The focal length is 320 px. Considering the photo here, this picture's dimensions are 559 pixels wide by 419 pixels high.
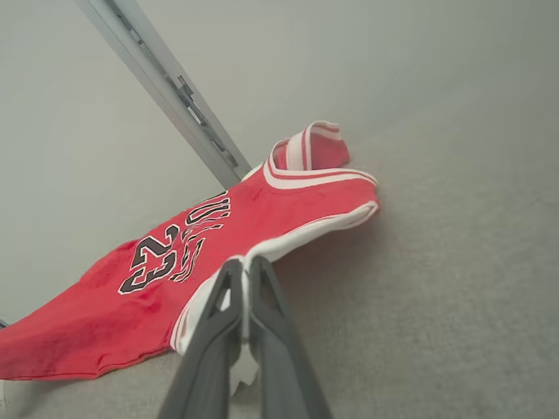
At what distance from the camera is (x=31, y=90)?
573 millimetres

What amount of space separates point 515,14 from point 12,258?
1.25 metres

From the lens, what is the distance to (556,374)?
0.403 ft

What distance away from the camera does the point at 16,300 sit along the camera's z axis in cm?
95.6

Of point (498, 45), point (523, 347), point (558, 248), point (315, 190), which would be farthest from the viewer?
point (498, 45)

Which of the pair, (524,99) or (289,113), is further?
(289,113)

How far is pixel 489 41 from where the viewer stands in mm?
536

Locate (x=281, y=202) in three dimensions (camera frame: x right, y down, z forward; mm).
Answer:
(1, -5, 274)

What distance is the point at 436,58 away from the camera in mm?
554

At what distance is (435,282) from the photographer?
0.575 ft

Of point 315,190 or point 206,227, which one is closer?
point 315,190

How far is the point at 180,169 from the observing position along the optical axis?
2.222ft

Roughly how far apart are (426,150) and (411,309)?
0.519ft

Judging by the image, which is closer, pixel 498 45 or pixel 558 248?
pixel 558 248

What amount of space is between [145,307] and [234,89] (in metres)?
0.44

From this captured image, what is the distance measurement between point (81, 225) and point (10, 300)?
0.50m

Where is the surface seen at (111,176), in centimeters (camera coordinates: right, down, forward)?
(-37.5, -7.2, 68.7)

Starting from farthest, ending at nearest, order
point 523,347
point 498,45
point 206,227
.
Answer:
point 498,45
point 206,227
point 523,347

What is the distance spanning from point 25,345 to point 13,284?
90.1 centimetres

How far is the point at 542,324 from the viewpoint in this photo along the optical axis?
13.7 centimetres

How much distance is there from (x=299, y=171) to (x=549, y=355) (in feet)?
0.65

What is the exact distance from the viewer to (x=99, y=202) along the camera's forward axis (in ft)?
2.39

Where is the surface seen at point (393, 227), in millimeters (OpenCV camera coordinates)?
(74, 12, 223)
